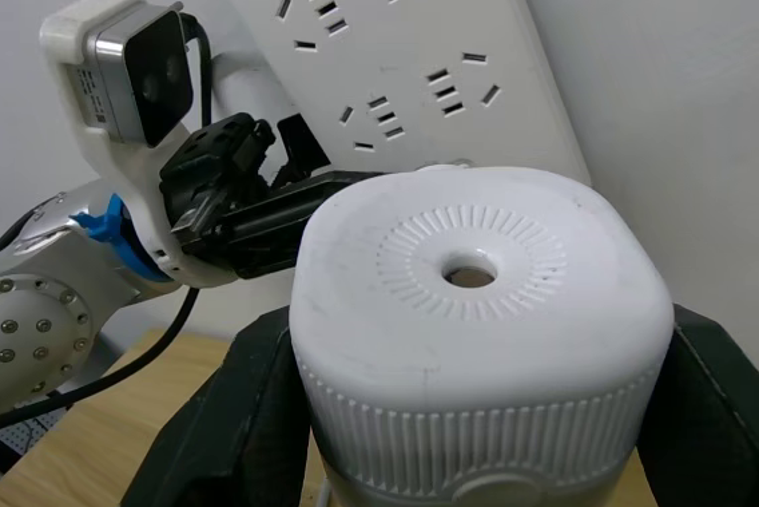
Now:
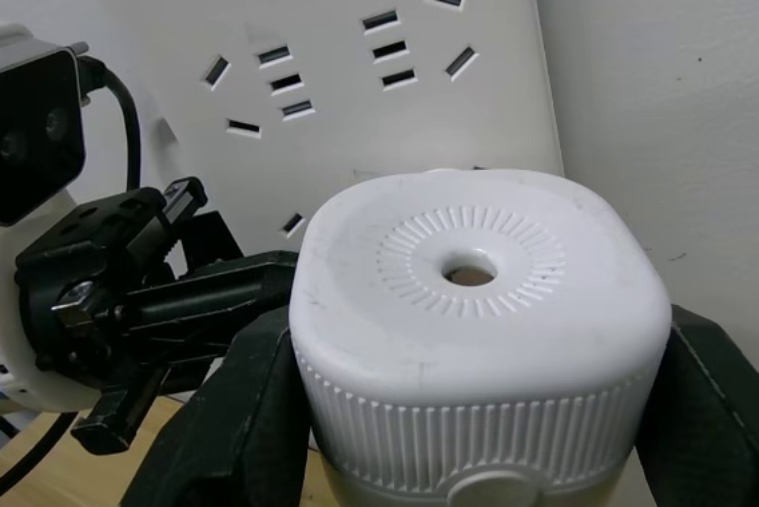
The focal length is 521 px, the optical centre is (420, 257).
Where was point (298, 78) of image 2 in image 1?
[334, 4]
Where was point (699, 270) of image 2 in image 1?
[647, 138]
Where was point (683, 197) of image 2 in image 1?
[626, 77]
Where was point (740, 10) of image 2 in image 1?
out of view
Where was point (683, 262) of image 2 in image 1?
[634, 133]
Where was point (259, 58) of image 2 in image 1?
out of view
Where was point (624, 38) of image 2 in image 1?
out of view
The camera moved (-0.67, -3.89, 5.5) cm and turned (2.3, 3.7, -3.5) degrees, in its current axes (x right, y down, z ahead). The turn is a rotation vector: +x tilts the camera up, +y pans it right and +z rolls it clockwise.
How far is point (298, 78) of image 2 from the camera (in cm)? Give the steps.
In image 1: (334, 4)
Lens distortion: small
Without the rotation = (334, 4) rotated by (-2.3, -3.7, 3.5) degrees = (316, 21)
Shift in y = 21 − 78 = -57 px
Pixels from centre = 21 − 257 = -236 px
Depth = (focal length × move down − pixels from centre × move ahead) ÷ shift = (521 × (-3.89) − (-236) × 5.5) ÷ (-57) = (-2026.69 − (-1298)) ÷ (-57) = -728.69 ÷ (-57) = 12.8 cm
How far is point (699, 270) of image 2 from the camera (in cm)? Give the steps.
In image 1: (647, 138)
Lens distortion: small
Without the rotation = (647, 138) rotated by (-2.3, -3.7, 3.5) degrees = (612, 175)
Shift in y = 175 − 270 = -95 px
Pixels from centre = 175 − 257 = -82 px
Depth = (focal length × move down − pixels from centre × move ahead) ÷ shift = (521 × (-3.89) − (-82) × 5.5) ÷ (-95) = (-2026.69 − (-451)) ÷ (-95) = -1575.69 ÷ (-95) = 16.6 cm
